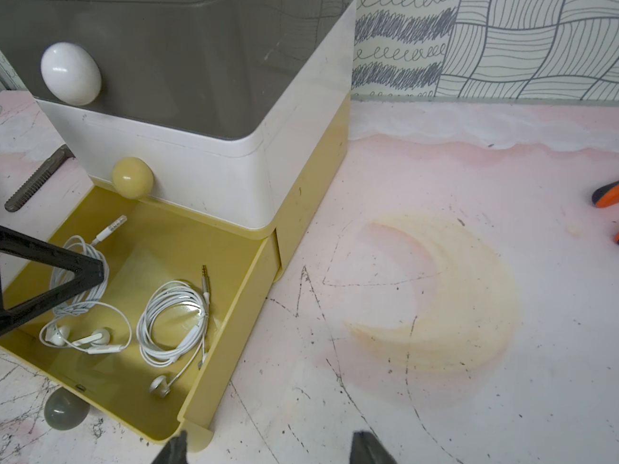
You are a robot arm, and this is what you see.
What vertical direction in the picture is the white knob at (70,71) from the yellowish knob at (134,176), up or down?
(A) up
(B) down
A
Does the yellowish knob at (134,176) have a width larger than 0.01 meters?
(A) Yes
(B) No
A
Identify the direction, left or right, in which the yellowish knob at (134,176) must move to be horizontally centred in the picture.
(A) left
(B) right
B
